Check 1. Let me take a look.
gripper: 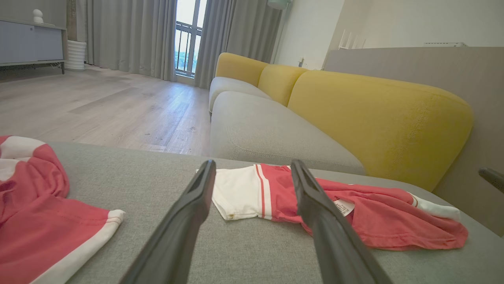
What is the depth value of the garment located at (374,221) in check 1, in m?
The depth of the garment located at (374,221) in check 1 is 0.27 metres.
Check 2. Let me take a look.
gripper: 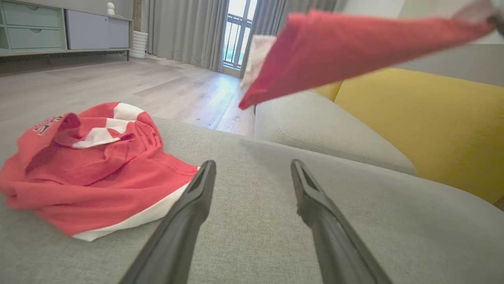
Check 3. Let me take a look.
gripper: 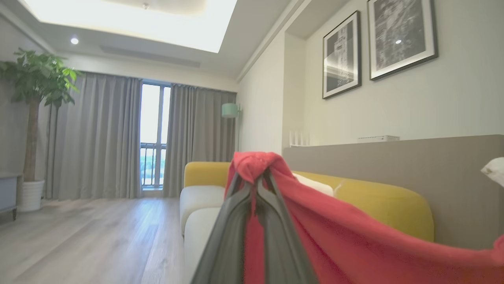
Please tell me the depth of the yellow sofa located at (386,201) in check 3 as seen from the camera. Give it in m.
The yellow sofa located at (386,201) in check 3 is at a depth of 0.71 metres.
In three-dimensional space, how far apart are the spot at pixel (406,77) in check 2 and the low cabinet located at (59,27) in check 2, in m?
The distance from the spot at pixel (406,77) in check 2 to the low cabinet located at (59,27) in check 2 is 2.47 metres.
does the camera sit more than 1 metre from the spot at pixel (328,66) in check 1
yes
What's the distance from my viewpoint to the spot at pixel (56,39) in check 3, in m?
The spot at pixel (56,39) in check 3 sits 2.62 metres from the camera.
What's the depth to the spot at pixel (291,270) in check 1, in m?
The spot at pixel (291,270) in check 1 lies at roughly 0.20 metres from the camera.
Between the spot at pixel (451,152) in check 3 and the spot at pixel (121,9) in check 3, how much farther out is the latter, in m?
The distance from the camera to the spot at pixel (121,9) in check 3 exceeds that to the spot at pixel (451,152) in check 3 by 1.48 metres.
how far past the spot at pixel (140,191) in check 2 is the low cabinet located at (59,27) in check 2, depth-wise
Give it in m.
The additional distance from the camera to the low cabinet located at (59,27) in check 2, beyond the spot at pixel (140,191) in check 2, is 1.27 metres.
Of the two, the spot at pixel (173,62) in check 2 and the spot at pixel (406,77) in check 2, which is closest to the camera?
Out of the spot at pixel (173,62) in check 2 and the spot at pixel (406,77) in check 2, closest to the camera is the spot at pixel (406,77) in check 2.
